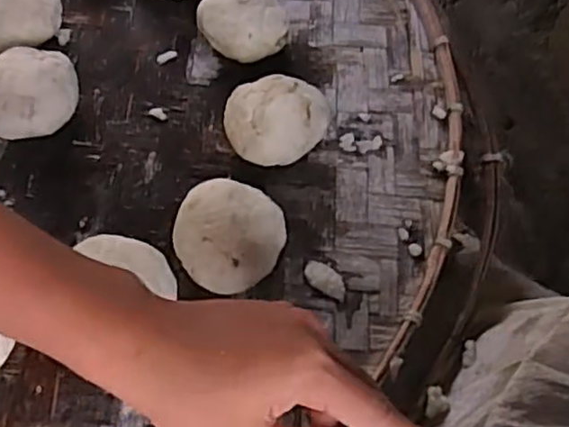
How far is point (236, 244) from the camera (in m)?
0.46
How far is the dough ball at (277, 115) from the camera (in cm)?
53.1
